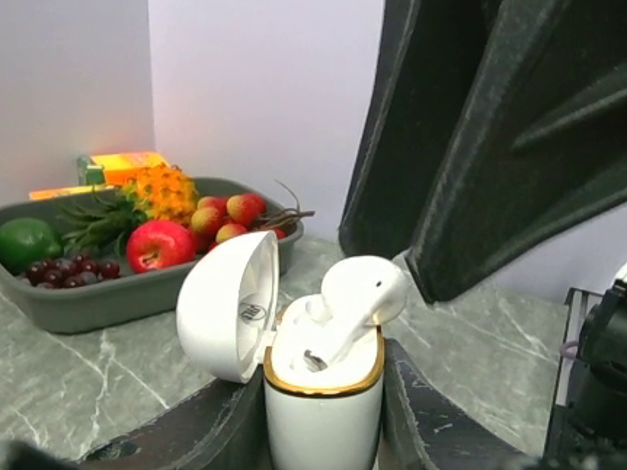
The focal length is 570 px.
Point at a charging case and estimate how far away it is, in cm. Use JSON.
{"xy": [323, 415], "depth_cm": 9.8}
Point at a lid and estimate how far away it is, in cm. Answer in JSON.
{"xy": [227, 303], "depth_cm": 9.9}
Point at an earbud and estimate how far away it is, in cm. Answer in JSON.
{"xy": [362, 288], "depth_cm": 11.9}
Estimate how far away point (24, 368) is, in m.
0.534
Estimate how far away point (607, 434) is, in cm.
50.6
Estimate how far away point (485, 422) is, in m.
0.539
